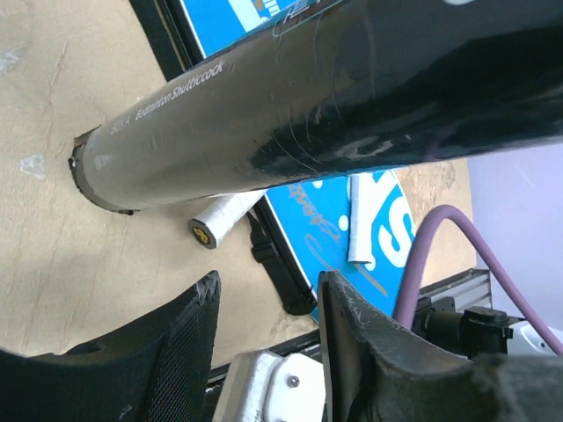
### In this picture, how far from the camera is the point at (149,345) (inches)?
Its depth is about 3.1 in.

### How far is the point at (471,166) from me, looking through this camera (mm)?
Somewhere near 806 mm.

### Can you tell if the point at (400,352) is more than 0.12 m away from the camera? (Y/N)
N.

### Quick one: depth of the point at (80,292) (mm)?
Estimated at 274 mm.

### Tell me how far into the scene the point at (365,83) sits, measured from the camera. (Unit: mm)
I'd estimate 109 mm.

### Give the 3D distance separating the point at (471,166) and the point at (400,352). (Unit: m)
Roughly 0.839 m.

